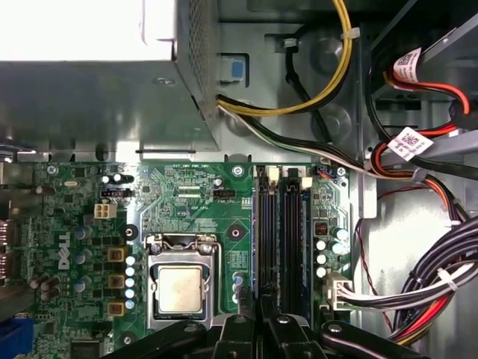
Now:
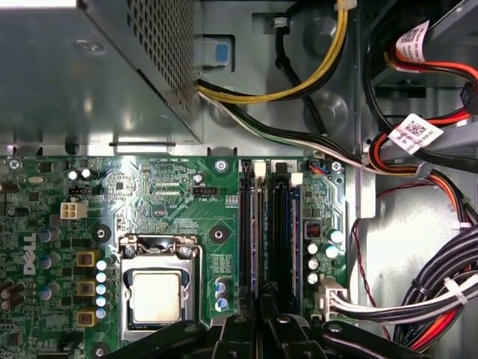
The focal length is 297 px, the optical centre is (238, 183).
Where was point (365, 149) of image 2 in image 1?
[367, 156]
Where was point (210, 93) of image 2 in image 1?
[229, 106]
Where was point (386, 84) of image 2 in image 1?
[385, 98]
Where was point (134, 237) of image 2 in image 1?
[159, 235]
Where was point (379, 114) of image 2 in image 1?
[379, 126]
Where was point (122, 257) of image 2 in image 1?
[148, 253]
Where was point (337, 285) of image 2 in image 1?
[343, 277]
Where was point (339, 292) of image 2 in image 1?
[345, 284]
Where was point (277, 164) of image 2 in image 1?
[289, 170]
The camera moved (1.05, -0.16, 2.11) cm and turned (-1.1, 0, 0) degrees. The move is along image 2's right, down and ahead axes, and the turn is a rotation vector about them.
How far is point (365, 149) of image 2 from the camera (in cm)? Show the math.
In image 1: (367, 156)
Lens distortion: small
Corrected for the turn = (367, 156) rotated by (1.1, 0, 0) degrees = (367, 150)
Disparity in x = 367 − 365 = 2 px, too small to triangulate
Estimated depth ≈ 19.4 cm
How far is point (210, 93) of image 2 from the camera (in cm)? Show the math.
In image 1: (229, 106)
Lens distortion: small
Corrected for the turn = (229, 106) rotated by (1.1, 0, 0) degrees = (229, 100)
Disparity in x = 229 − 210 = 19 px
Pixels from centre = 229 − 238 = -9 px
Depth = (focal length × move right − pixels from centre × move ahead) / disparity = (297 × 1.05 − (-9) × 2.11) / 19 = (311.85 − (-18.99)) / 19 = 330.84 / 19 = 17.4 cm
